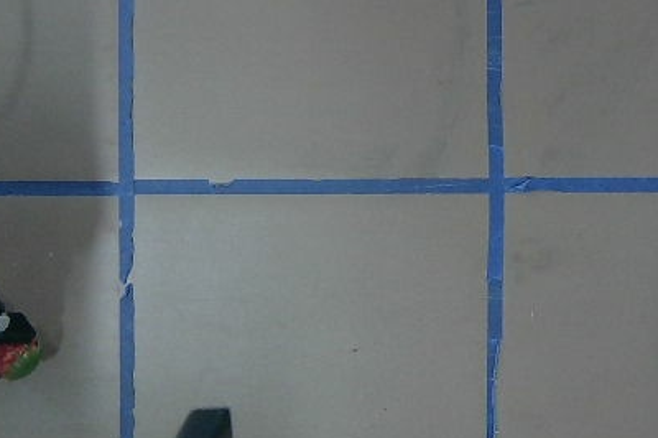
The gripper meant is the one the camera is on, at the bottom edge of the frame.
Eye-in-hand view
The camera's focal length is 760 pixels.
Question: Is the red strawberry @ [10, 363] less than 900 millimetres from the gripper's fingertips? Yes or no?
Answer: yes

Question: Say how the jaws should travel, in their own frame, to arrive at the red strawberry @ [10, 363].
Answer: 247 millimetres left; 100 millimetres down; 279 millimetres forward

